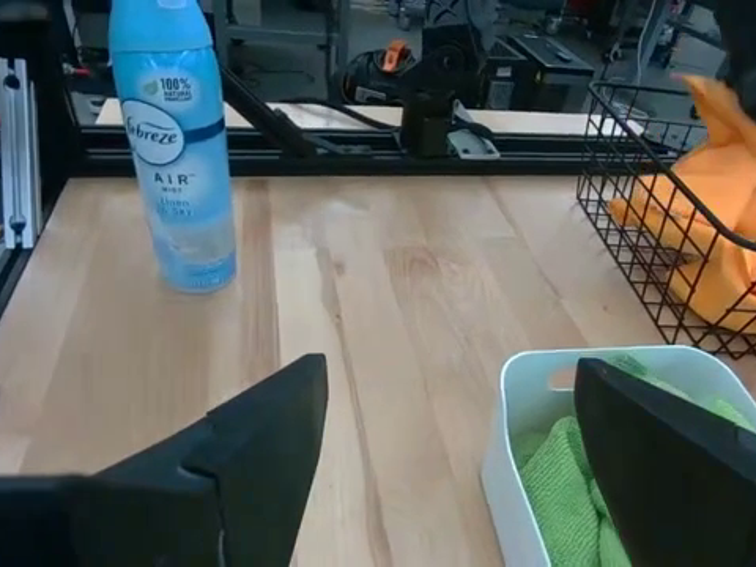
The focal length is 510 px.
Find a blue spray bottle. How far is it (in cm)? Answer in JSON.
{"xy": [164, 68], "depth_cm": 27.7}
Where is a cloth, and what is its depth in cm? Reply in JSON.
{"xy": [739, 170], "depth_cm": 42.5}
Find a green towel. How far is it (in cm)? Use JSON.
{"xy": [550, 455], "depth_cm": 25.4}
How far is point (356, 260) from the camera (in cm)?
43.8
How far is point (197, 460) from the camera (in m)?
0.06
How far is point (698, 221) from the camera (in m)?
0.39
